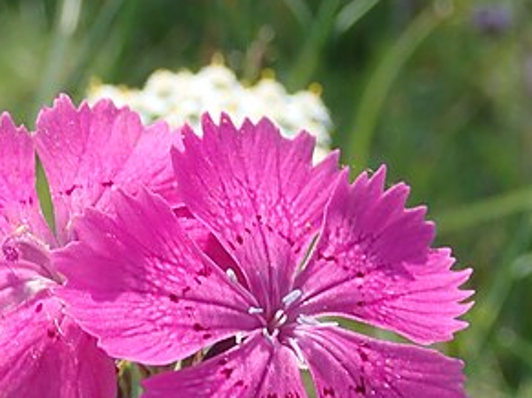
Q1. Let's figure out how wide the pink petal with serrated edge located at (256, 196) is.
A1. 1.0 centimetres

Q2. Measure the small white bloom for me, longest side.
(A) 10.4 centimetres
(B) 1.1 centimetres
(C) 2.4 centimetres
(D) 5.0 centimetres
A2. C

Q3. How far does the camera sit from the pair of flowers located at (181, 300)?
(A) 15.3 centimetres
(B) 6.1 centimetres
(C) 9.7 centimetres
(D) 24.3 centimetres
A3. A

Q4. Please compare the small white bloom and the pink petal with serrated edge located at (256, 196) and say which is nearer to the camera.
(A) the pink petal with serrated edge
(B) the small white bloom
A4. A

